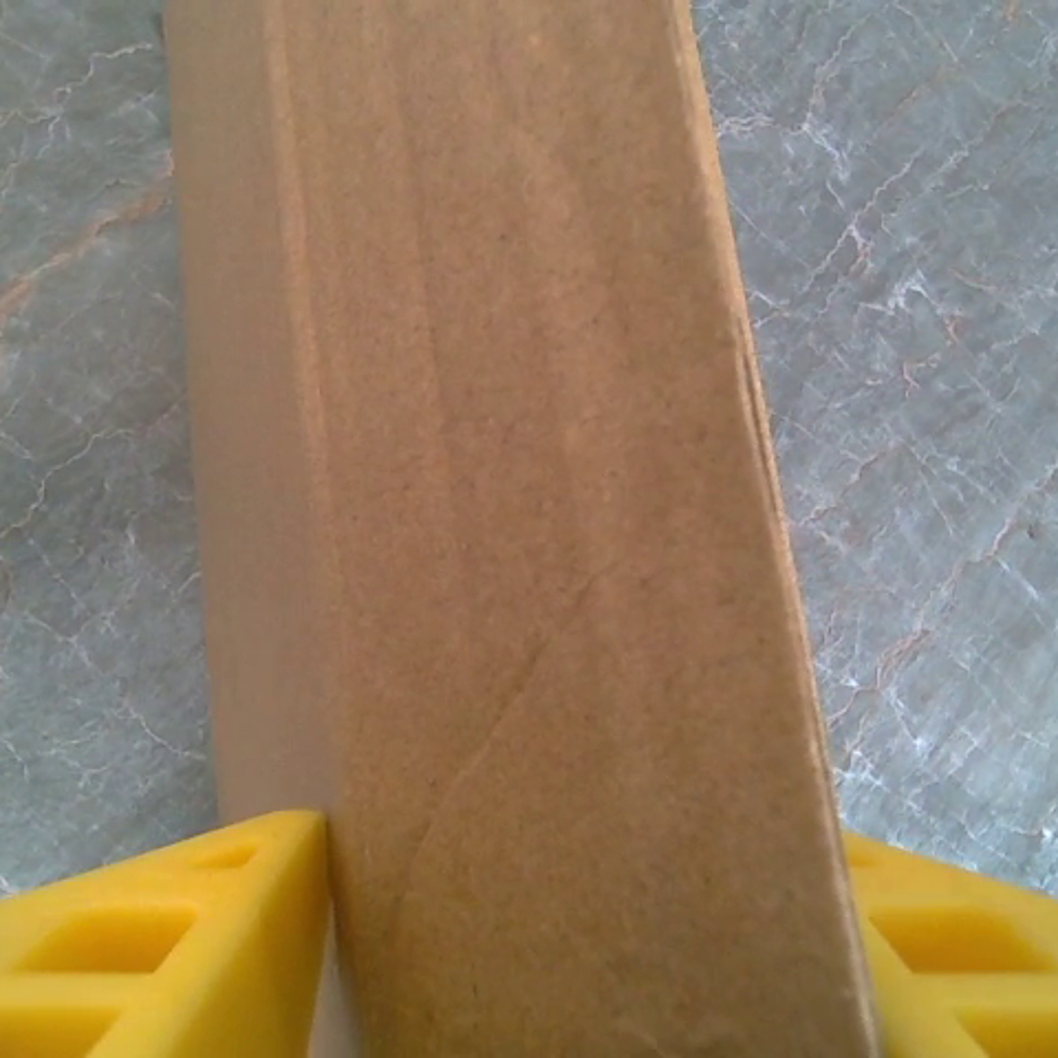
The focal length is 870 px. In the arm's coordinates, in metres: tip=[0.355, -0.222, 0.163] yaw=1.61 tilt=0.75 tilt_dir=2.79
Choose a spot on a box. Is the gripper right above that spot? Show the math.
Box: at (503, 441)
Going straight down, the gripper lands at: (524, 851)
Gap right in the picture ≈ -0.010 m
Gap up in the picture ≈ 0.036 m
Picture right, in the arm's axes = (cos(yaw), sin(yaw)) = (cos(1.61), sin(1.61)) = (-0.039, 0.999)
Picture up, in the arm's axes = (-sin(yaw), cos(yaw)) = (-0.999, -0.039)
Move = gap right · picture right + gap up · picture up = -0.010 · (-0.039, 0.999) + 0.036 · (-0.999, -0.039) = (-0.036, -0.011) m
Goal = tip + move = (0.355, -0.222) + (-0.036, -0.011) = (0.319, -0.233) m
Distance to move = √((-0.036)² + (-0.011)²) = 0.038 m
Lined up (within 0.02 m)? 0.038 ≥ 0.02, so no
